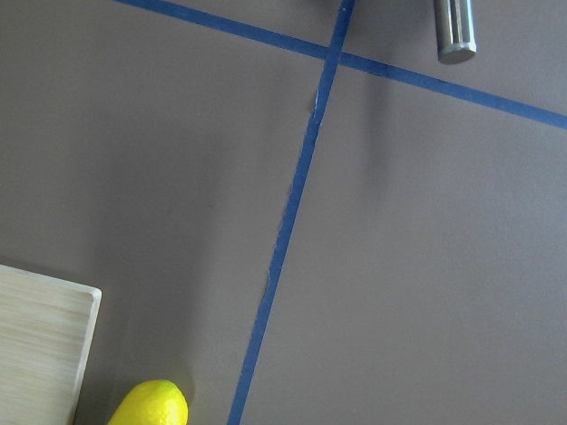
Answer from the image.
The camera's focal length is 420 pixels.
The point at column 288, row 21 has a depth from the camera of 32.9 centimetres.
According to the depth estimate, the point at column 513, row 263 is 34.9 centimetres from the camera.
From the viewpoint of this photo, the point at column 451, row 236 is 34.5 centimetres away.
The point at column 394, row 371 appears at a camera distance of 35.0 centimetres.
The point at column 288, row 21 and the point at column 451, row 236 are 21.7 centimetres apart.
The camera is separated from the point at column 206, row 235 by 33.6 centimetres.
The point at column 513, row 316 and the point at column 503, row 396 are 6.9 centimetres apart.
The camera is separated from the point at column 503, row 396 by 35.5 centimetres.
